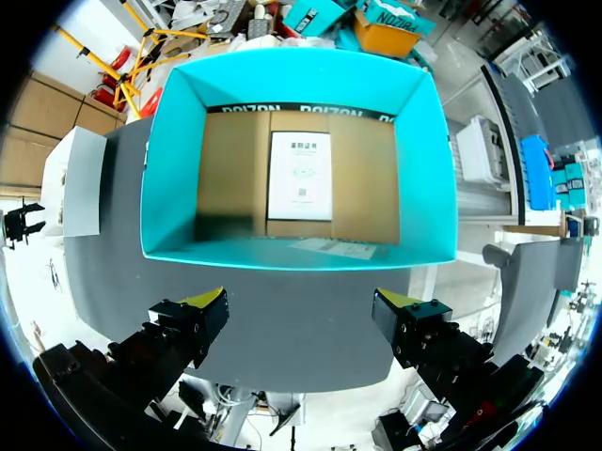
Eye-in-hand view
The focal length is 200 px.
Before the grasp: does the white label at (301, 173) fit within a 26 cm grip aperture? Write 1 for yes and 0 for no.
1
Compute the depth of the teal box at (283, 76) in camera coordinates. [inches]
Its depth is about 10 in.
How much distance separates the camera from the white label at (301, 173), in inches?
14 in or so.
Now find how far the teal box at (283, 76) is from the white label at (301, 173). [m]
~0.17 m
